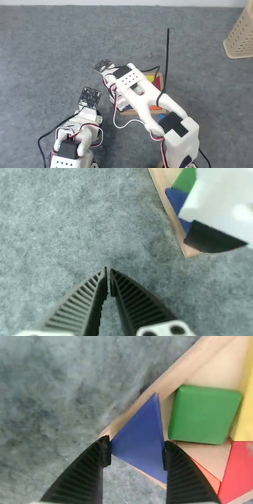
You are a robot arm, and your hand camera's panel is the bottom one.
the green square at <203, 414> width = 0.036m
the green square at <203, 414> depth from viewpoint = 0.117m
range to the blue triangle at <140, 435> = 0.115m
